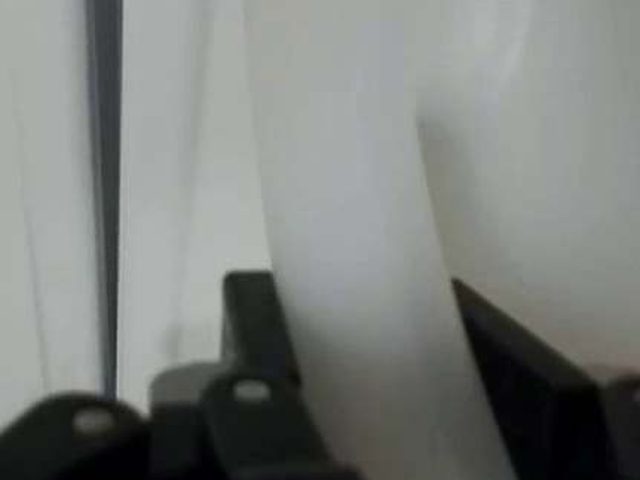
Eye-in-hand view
Checking: how far is the surface at <158, 121> from the surface at <480, 394>? In inches, please. No need to be exact. Reply in plain English. Answer: roughly 12 inches
Who's closer to the camera, the surface at <158, 121> or the surface at <480, 394>? Reply in plain English. Answer: Pretty sure it's the surface at <480, 394>.
What distance is the surface at <198, 11> from the camera at? In inches, please. No need to be exact. Reply in plain English. Answer: Its depth is about 15 inches.
How far does the camera sit from the surface at <165, 86>? In inches, please. No need to be exact. Reply in plain English. Answer: That's 16 inches.
Tell me the distance between the camera and the surface at <374, 137>. In inches, please. No need to be exact. Reply in plain English. Answer: 6 inches.
